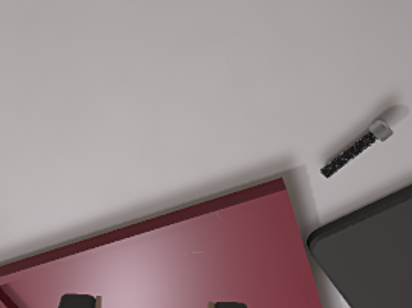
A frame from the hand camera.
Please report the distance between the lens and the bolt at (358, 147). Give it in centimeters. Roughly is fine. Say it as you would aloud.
twenty-one centimetres
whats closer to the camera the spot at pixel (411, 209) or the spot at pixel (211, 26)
the spot at pixel (211, 26)
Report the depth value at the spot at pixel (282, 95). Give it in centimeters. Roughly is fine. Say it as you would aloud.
twenty centimetres
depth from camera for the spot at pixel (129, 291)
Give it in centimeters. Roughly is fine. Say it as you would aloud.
twenty-five centimetres
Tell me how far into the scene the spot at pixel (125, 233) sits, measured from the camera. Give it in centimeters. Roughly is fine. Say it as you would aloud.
twenty-three centimetres
